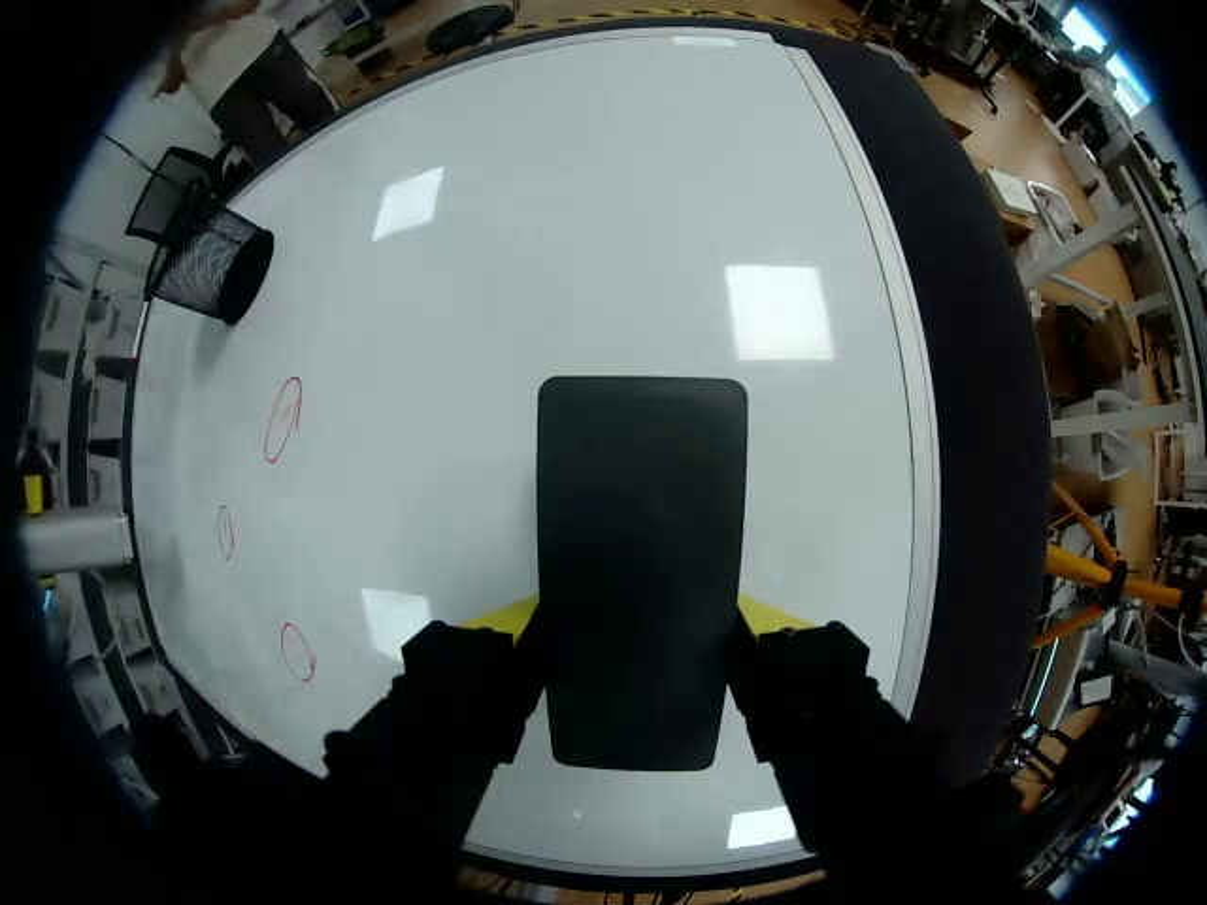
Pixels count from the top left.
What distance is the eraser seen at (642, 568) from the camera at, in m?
Looks like 0.088 m.
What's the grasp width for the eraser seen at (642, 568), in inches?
Around 1.9 in across.
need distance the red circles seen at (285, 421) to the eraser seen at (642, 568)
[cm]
22.9 cm
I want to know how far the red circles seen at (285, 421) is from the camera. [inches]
Depth: 6.8 in.
